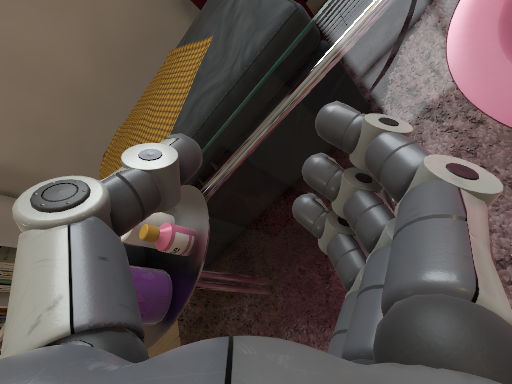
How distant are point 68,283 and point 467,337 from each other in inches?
3.34

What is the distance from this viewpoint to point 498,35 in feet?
0.704

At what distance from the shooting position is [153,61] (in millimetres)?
1097

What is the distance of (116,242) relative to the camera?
8.9 cm

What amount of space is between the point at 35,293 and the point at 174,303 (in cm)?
36.9

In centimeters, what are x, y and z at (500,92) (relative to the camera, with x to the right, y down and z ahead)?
(18.4, -7.5, 20.0)

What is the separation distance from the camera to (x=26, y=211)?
87 millimetres

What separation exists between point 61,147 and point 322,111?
1.418 meters

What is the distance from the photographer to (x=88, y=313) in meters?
0.063

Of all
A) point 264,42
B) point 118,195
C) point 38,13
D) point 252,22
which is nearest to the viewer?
point 118,195

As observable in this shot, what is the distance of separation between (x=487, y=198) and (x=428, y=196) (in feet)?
0.062

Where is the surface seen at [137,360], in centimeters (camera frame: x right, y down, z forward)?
(-2.8, 4.0, 6.3)

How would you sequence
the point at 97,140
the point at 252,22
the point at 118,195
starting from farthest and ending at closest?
the point at 97,140 → the point at 252,22 → the point at 118,195

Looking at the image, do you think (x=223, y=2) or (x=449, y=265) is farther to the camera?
(x=223, y=2)

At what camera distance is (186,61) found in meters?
0.791

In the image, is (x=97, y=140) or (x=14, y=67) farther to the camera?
(x=97, y=140)

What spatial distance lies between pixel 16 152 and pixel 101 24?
0.677 m

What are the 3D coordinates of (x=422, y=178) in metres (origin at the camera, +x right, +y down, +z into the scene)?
(0.054, -0.004, 0.087)

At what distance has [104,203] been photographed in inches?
3.79

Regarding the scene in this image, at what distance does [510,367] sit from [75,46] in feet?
4.253

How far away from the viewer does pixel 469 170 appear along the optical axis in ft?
0.282

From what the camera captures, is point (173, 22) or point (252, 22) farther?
point (173, 22)

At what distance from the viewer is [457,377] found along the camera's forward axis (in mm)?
36
